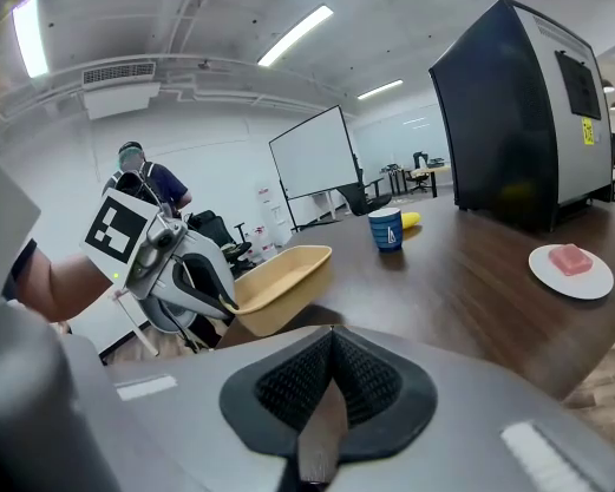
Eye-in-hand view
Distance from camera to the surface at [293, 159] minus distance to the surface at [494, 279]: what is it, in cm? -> 212 centimetres
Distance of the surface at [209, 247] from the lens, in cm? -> 22 centimetres
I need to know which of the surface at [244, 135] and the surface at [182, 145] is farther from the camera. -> The surface at [244, 135]
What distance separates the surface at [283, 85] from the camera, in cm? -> 312 centimetres
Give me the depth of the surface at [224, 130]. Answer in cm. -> 278 centimetres
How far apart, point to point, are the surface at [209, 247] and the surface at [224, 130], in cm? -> 357 centimetres
